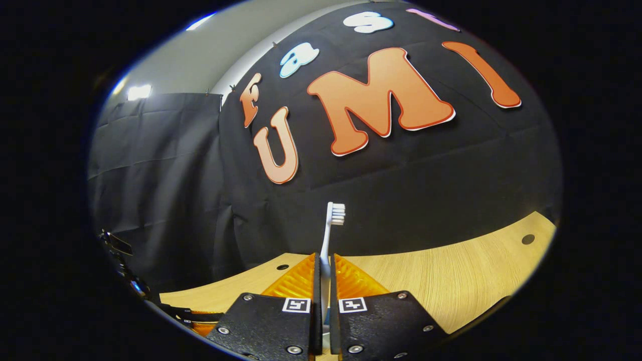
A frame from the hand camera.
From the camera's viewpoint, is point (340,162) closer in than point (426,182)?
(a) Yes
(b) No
b

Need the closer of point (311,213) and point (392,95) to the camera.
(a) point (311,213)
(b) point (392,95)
b

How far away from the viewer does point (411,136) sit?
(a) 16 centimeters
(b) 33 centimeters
b

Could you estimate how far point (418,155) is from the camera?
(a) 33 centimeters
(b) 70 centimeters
a

